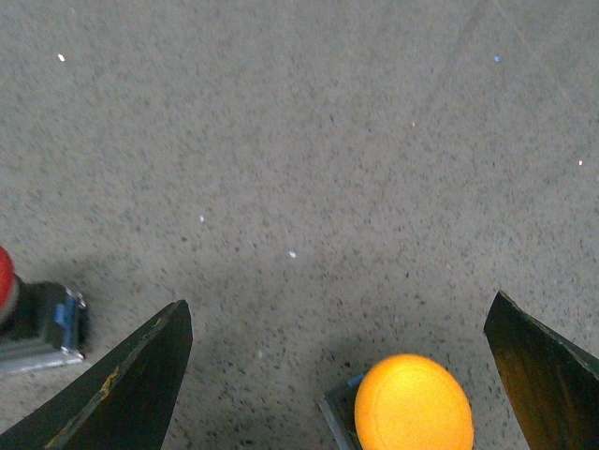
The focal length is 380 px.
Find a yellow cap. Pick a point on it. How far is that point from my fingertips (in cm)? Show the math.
Where the fingertips would meet: pixel (332, 309), depth ≈ 10.2 cm
Yellow cap: pixel (413, 407), depth ≈ 10.7 cm
Forward = object depth − fingertip depth = 10.7 − 10.2 = 0.5 cm
Right of the fingertips ≈ 2.4 cm
Down from the fingertips ≈ 2.9 cm
Straight-line distance = √(forward² + right² + down²) = √(0.5² + 2.4² + 2.9²) = 3.8 cm
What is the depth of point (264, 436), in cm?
17.0
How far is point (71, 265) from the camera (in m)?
0.196
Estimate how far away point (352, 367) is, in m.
0.191
